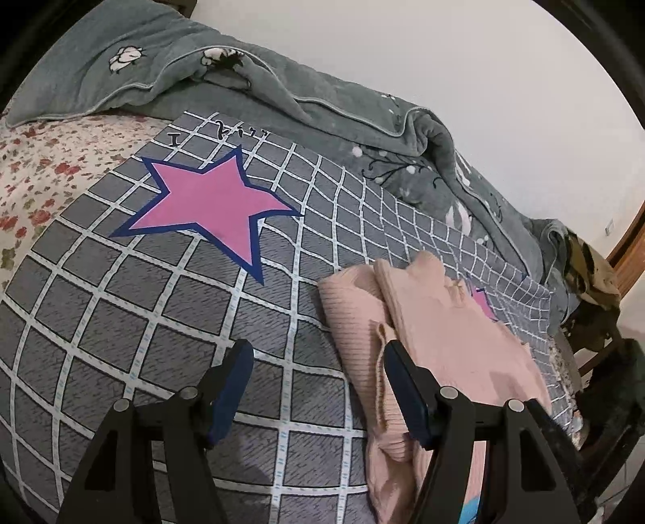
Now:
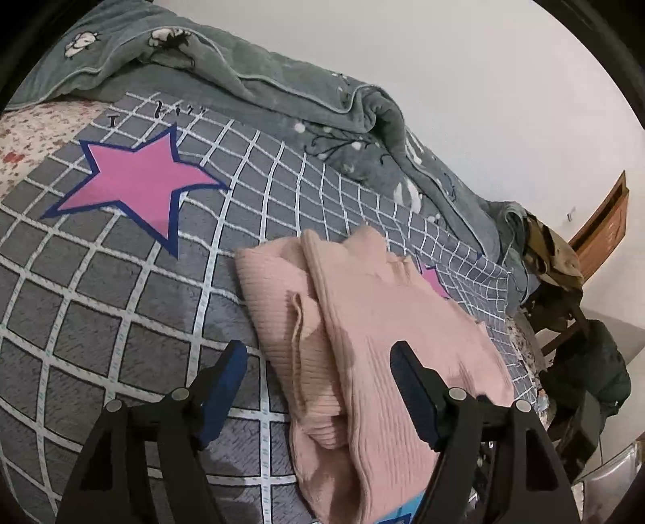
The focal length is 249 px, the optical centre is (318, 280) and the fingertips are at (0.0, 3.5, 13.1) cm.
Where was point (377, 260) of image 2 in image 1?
[435, 285]
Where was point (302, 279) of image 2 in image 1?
[380, 308]
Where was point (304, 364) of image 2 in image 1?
[387, 388]
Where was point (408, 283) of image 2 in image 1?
[463, 307]
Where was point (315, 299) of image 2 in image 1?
[392, 326]
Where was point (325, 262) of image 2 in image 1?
[398, 290]
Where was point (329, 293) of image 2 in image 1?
[403, 321]
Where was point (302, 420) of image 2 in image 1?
[379, 437]
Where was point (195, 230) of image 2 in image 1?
[276, 257]
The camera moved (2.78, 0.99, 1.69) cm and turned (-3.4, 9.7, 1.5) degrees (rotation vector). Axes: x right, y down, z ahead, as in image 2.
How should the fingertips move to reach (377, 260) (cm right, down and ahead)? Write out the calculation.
Same point in image 1: (435, 285)
Lens distortion: too large to triangulate
Depth: about 28.6 cm
Right of the camera = (x - centre x) * depth / focal length = (377 - 318) * 28.6 / 249 = 6.8 cm
Down from the camera = (y - centre y) * depth / focal length = (260 - 280) * 28.6 / 249 = -2.3 cm
Offset = (right, down, depth) - fingertips = (6.8, -2.3, 28.6) - (0.0, 3.5, 13.1) = (6.8, -5.8, 15.5) cm
Between the fingers? no
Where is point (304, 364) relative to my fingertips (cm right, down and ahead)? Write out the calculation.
Same point in image 1: (387, 388)
Lens distortion: too large to triangulate
Depth: about 13.2 cm
Right of the camera: about -0.8 cm
Down from the camera: about 4.7 cm
Offset = (right, down, depth) - fingertips = (-0.8, 4.7, 13.2) - (0.0, 3.5, 13.1) = (-0.8, 1.2, 0.1) cm
Between the fingers? maybe
